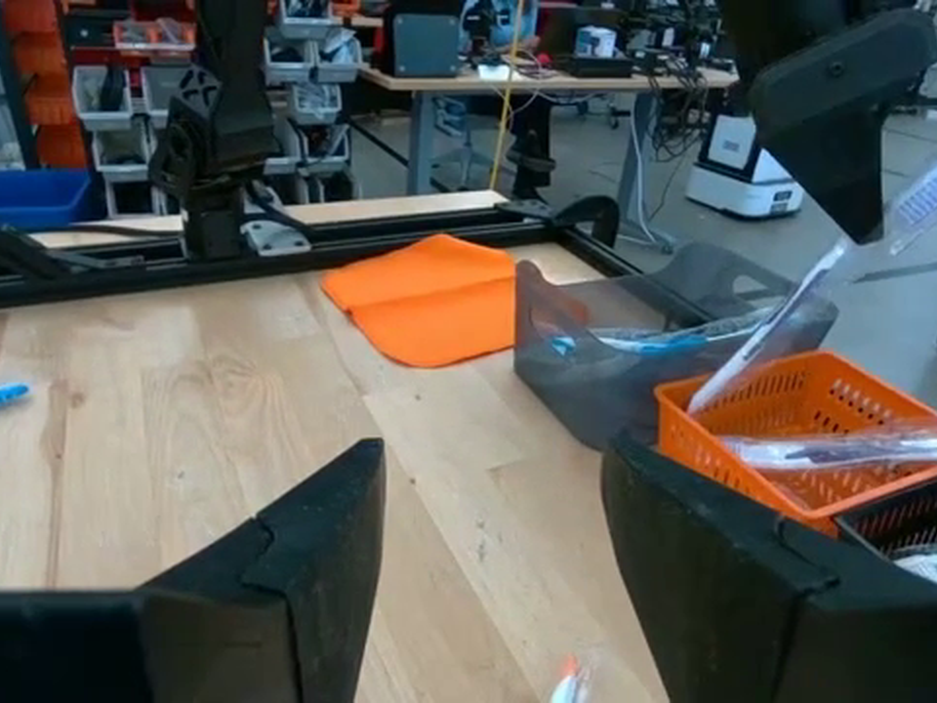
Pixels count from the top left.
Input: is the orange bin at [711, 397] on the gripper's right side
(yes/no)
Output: yes
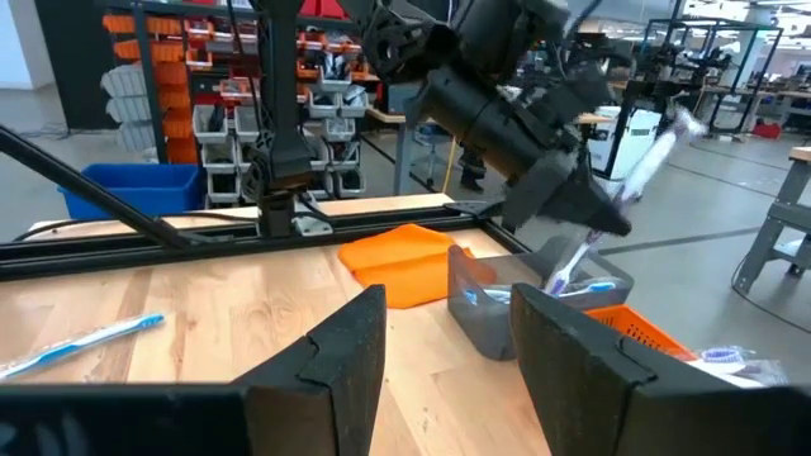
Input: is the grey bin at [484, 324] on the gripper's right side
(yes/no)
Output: yes
